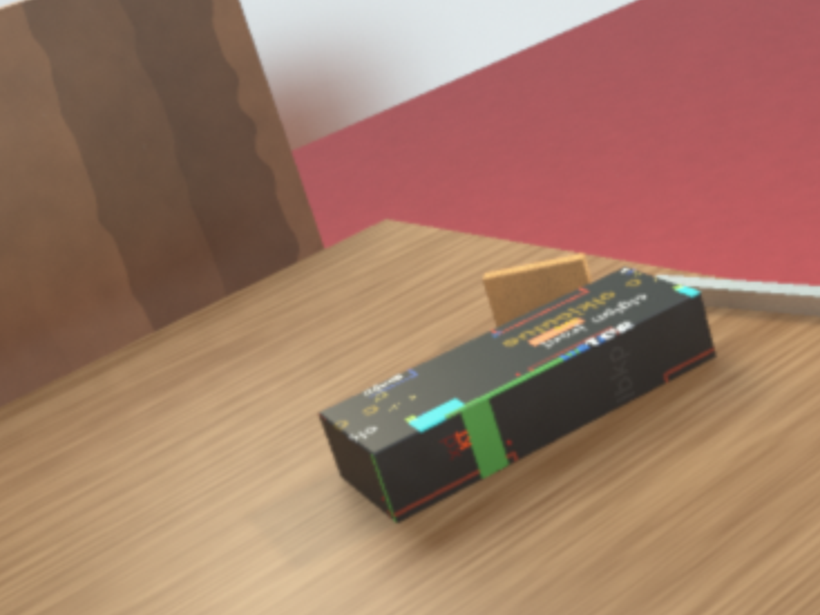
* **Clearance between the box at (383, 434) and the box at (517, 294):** 1.6 in
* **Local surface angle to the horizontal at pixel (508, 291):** 90 degrees
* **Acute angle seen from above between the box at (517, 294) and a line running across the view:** 13 degrees
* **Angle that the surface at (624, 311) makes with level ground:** 0 degrees
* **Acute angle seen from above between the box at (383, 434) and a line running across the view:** 25 degrees
